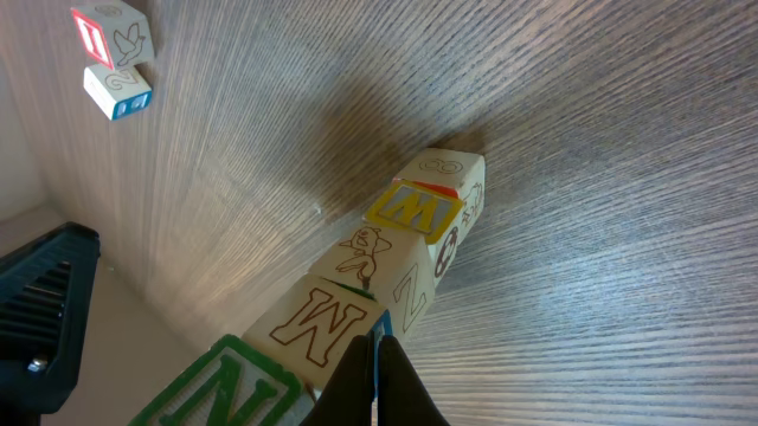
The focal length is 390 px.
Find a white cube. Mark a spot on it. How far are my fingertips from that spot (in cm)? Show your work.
Where the fingertips would meet: at (374, 353), depth ≈ 9.5 cm
White cube: at (120, 90), depth ≈ 27.8 cm
Ahead = object depth - fingertip depth = 27.8 - 9.5 = 18.3 cm
Right of the fingertips ≈ -18.6 cm
Down from the fingertips ≈ -12.4 cm
Distance = √(ahead² + right² + down²) = √(18.3² + (-18.6)² + (-12.4)²) = 28.9 cm
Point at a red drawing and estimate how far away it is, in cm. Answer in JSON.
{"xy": [367, 243], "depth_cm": 13.0}
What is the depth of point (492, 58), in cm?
14.3
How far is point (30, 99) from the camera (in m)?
0.474
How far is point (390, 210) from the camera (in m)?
0.145
